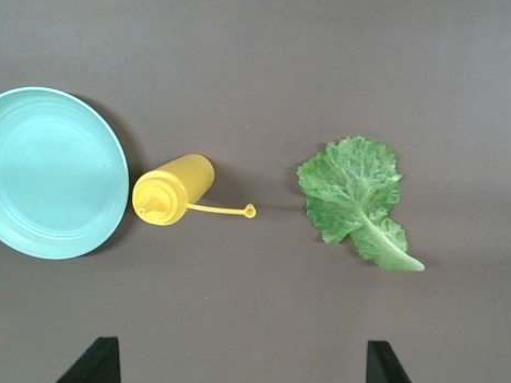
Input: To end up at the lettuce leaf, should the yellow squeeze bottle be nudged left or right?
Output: right
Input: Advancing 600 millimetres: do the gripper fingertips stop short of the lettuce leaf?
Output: no
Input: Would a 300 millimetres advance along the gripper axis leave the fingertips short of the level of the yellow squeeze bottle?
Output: no
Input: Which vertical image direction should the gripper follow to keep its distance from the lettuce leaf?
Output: down
